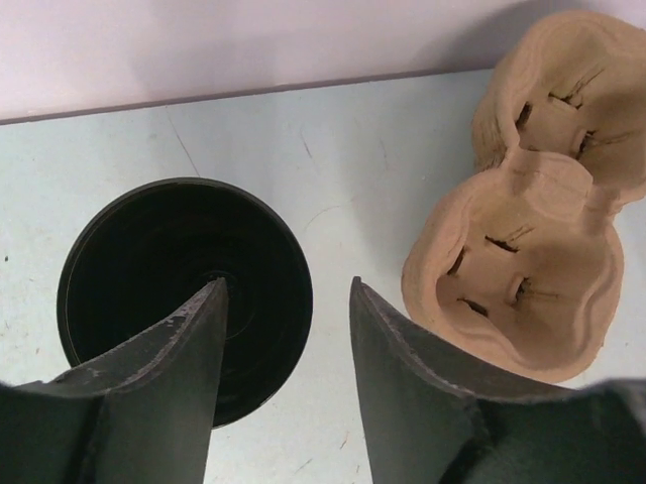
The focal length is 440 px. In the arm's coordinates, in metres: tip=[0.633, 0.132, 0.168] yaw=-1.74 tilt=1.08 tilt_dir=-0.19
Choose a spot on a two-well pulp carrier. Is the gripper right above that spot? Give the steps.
Two-well pulp carrier: at (517, 272)
Where the gripper would land: (284, 295)
Error right in the image: about 0.152 m
Error up in the image: about 0.021 m
Image right, in the arm's axes = (cos(yaw), sin(yaw)) = (cos(-1.74), sin(-1.74)) = (-0.168, -0.986)
Image up, in the arm's axes = (-sin(yaw), cos(yaw)) = (0.986, -0.168)
Move = error right * image right + error up * image up = 0.152 * (-0.168, -0.986) + 0.021 * (0.986, -0.168) = (-0.005, -0.153) m
New position = tip + move = (0.633, 0.132) + (-0.005, -0.153) = (0.628, -0.021) m
Length of the move = sqrt((-0.005)^2 + (-0.153)^2) = 0.153 m
Lined up (within 0.02 m)? 0.153 >= 0.02, so no
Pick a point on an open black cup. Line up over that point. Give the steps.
Open black cup: at (163, 262)
Where the gripper would land: (284, 295)
Error right in the image: about -0.051 m
Error up in the image: about 0.015 m
Image right, in the arm's axes = (cos(yaw), sin(yaw)) = (cos(-1.74), sin(-1.74)) = (-0.168, -0.986)
Image up, in the arm's axes = (-sin(yaw), cos(yaw)) = (0.986, -0.168)
Move = error right * image right + error up * image up = -0.051 * (-0.168, -0.986) + 0.015 * (0.986, -0.168) = (0.023, 0.048) m
New position = tip + move = (0.633, 0.132) + (0.023, 0.048) = (0.656, 0.180) m
Length of the move = sqrt(0.023^2 + 0.048^2) = 0.053 m
Lined up to begin with (within 0.02 m)? 0.053 >= 0.02, so no
